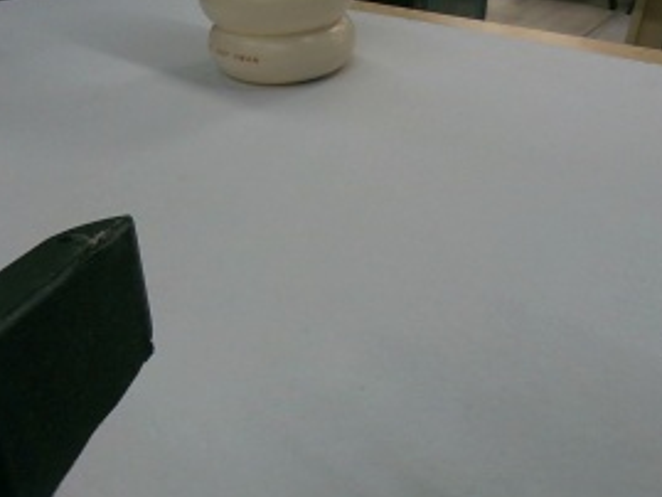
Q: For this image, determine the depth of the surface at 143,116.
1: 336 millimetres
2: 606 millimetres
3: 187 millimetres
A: 1
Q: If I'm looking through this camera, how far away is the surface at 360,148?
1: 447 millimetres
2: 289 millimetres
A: 2
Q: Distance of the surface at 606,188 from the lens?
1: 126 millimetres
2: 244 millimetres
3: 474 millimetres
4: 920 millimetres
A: 2
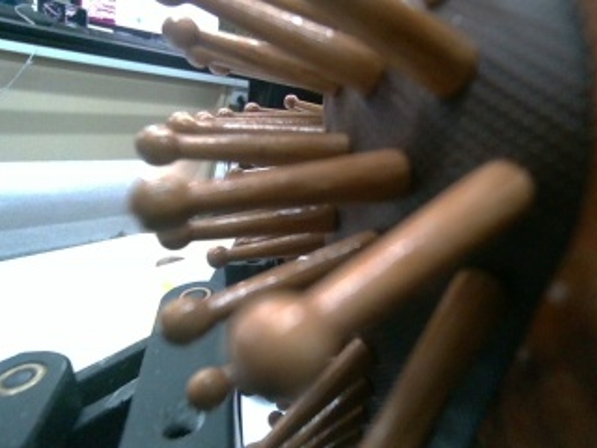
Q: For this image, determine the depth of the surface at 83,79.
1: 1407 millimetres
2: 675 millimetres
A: 1
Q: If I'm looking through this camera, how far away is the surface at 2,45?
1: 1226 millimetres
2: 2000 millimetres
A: 1
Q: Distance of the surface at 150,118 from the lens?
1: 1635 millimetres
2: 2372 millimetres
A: 1
